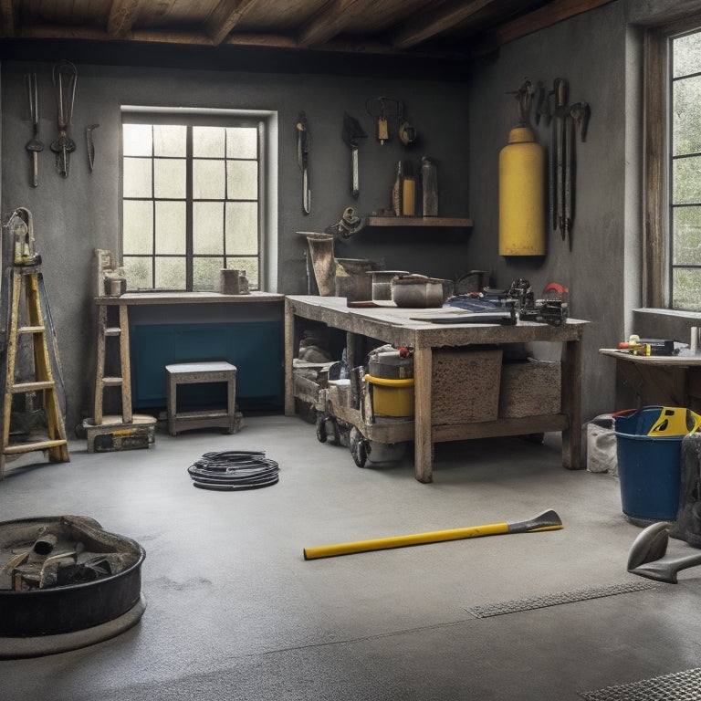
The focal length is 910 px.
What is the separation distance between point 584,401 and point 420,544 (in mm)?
2756

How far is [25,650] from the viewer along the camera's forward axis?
9.74ft

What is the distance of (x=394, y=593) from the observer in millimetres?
3490

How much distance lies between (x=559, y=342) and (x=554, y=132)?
5.09 feet

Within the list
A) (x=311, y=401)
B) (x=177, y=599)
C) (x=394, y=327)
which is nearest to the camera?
(x=177, y=599)

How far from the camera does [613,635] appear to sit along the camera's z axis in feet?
10.2

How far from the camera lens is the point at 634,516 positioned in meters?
4.32

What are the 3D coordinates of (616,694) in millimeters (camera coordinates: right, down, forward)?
(783, 1012, 2666)

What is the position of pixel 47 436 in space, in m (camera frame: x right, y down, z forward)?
(-2.08, 0.59, 6.21)

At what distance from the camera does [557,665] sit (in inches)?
113

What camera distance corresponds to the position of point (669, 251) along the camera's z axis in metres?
5.93

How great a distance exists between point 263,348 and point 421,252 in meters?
1.65

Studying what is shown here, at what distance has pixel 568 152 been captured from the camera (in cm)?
646

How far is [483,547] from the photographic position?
13.3ft

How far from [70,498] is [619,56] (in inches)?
173

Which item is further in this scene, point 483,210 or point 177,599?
point 483,210

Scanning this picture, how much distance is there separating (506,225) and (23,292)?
3.64m

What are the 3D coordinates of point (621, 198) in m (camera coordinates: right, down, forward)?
(1.79, -1.00, 5.98)

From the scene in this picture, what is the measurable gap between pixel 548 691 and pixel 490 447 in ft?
11.4

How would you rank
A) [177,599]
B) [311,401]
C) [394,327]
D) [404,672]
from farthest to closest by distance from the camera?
[311,401]
[394,327]
[177,599]
[404,672]

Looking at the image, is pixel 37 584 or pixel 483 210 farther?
pixel 483 210

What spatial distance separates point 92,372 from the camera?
23.5 ft
